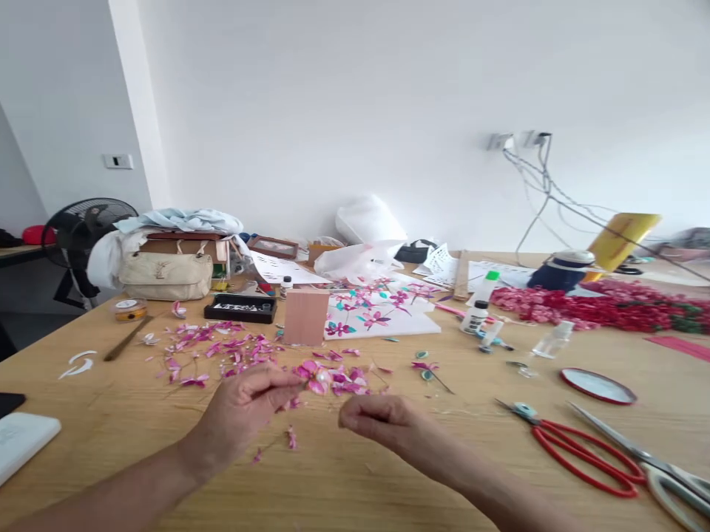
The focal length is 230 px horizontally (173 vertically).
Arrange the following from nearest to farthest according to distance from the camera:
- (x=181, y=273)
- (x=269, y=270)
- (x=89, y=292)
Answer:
(x=181, y=273)
(x=269, y=270)
(x=89, y=292)

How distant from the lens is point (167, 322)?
412 mm

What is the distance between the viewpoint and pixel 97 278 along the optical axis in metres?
0.484

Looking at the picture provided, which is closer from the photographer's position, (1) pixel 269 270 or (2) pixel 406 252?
(1) pixel 269 270

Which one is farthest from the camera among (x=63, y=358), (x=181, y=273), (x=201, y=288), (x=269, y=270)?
(x=269, y=270)

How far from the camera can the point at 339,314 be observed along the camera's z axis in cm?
52.2

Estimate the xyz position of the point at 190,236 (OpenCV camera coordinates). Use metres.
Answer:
(-0.462, -0.114, 0.558)

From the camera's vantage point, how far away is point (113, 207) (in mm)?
676

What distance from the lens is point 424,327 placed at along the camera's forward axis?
0.588 m

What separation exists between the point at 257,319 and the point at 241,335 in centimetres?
7.4

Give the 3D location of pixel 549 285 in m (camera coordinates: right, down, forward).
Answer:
(0.572, 0.082, 0.975)

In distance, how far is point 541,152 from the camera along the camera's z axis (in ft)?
4.345

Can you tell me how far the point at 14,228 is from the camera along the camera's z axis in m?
0.680

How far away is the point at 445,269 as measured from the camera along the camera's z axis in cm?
112.1

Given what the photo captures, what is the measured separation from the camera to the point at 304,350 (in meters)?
0.428

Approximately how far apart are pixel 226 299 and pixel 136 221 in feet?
1.221

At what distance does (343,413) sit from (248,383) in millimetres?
113

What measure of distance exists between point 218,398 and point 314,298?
252 mm

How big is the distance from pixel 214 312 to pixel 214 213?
0.352 meters

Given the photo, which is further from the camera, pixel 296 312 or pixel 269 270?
pixel 269 270

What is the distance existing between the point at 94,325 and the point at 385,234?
1.158 metres

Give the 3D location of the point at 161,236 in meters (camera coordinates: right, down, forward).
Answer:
(-0.533, -0.113, 0.523)

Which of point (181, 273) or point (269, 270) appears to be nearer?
point (181, 273)
